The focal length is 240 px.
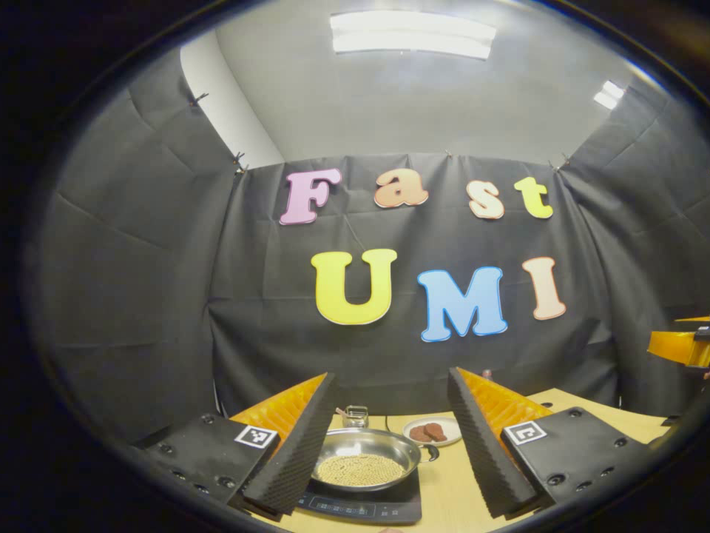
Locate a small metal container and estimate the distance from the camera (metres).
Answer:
[354, 415], 0.675 metres

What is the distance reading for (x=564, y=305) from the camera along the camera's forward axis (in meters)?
0.753

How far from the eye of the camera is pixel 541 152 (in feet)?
5.801

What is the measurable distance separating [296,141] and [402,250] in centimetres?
212.4

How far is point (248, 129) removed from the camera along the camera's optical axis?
5.753ft

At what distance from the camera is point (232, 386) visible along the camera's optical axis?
2.779ft

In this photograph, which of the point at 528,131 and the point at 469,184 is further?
the point at 528,131

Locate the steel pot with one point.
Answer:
(366,457)

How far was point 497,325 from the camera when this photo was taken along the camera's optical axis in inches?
32.22

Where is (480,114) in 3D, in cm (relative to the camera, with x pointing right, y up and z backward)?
(115.5, 173.3, -161.5)

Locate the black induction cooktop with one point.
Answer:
[364,506]

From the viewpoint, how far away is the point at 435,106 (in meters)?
1.671

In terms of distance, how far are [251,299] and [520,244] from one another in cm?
127.8

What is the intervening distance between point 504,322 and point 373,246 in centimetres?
67.5

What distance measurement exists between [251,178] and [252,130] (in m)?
1.181

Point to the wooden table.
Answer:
(453,496)

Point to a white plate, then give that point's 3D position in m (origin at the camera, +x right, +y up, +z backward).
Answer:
(433, 432), at (0.235, -0.624, -0.562)

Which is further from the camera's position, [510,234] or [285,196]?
[285,196]

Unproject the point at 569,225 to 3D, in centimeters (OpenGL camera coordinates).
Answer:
(114.6, 26.9, -86.9)

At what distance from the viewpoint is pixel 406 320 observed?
2.917ft

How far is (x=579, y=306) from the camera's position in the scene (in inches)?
28.36

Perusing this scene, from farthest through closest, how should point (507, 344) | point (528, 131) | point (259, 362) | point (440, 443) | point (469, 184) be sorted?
point (528, 131), point (469, 184), point (259, 362), point (507, 344), point (440, 443)
